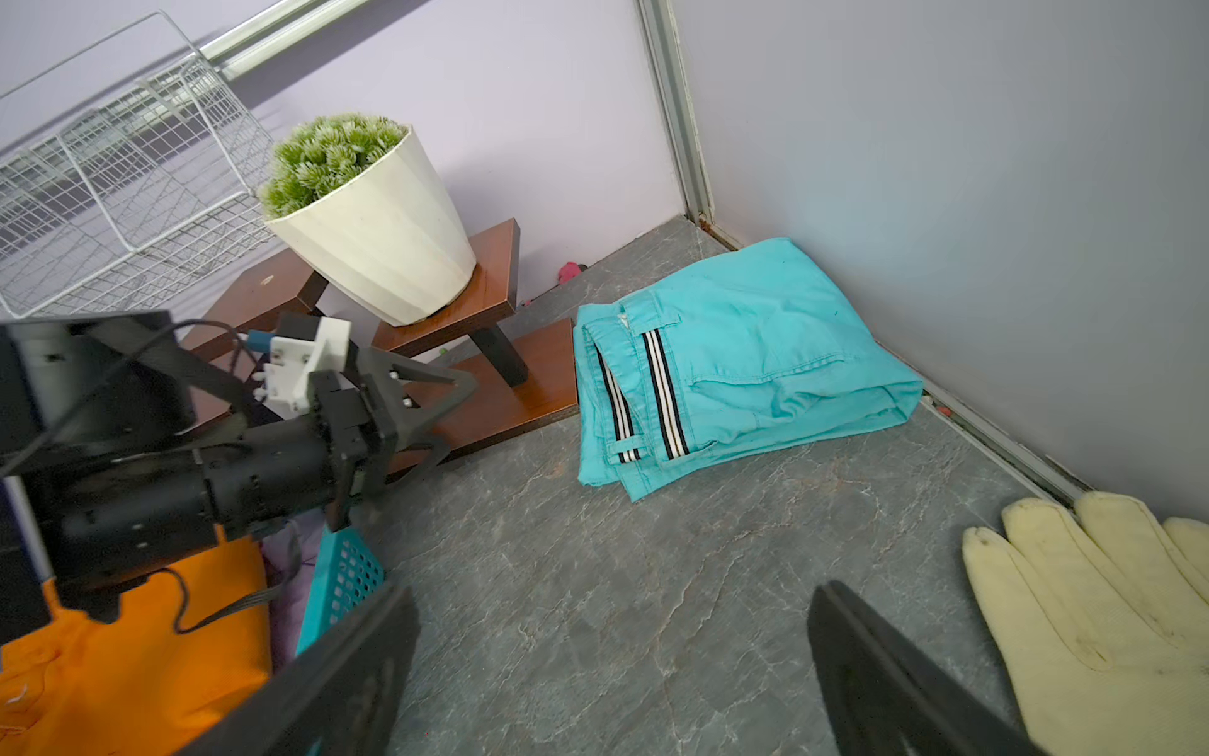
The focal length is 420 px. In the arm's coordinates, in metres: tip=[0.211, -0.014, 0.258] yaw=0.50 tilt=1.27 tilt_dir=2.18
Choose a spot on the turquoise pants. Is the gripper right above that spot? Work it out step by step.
Turquoise pants: at (752, 353)
Going straight down, the gripper lands at: (743, 751)
Gap right in the picture ≈ 0.074 m
Gap up in the picture ≈ 0.273 m
Picture right, in the arm's axes = (cos(yaw), sin(yaw)) = (cos(0.50), sin(0.50)) = (0.878, 0.479)
Picture up, in the arm's axes = (-sin(yaw), cos(yaw)) = (-0.479, 0.878)
Move = gap right · picture right + gap up · picture up = 0.074 · (0.878, 0.479) + 0.273 · (-0.479, 0.878) = (-0.066, 0.275) m
Goal = tip + move = (0.211, -0.014) + (-0.066, 0.275) = (0.145, 0.261) m
Distance to move = √((-0.066)² + 0.275²) = 0.283 m
Lined up (within 0.02 m)? 0.283 ≥ 0.02, so no
